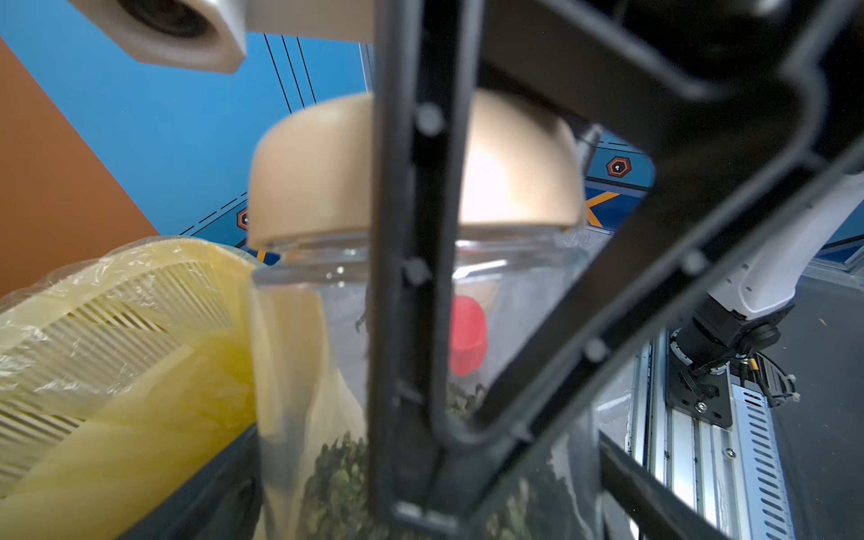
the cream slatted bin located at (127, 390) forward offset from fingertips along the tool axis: 12.3 centimeters
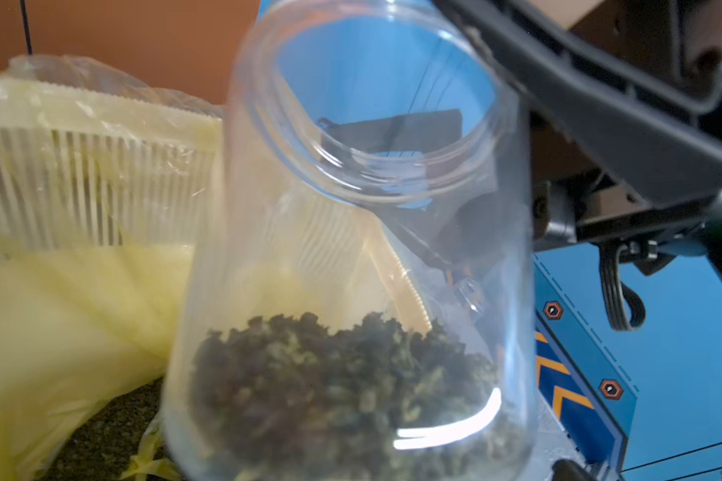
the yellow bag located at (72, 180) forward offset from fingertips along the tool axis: 12.1 centimeters
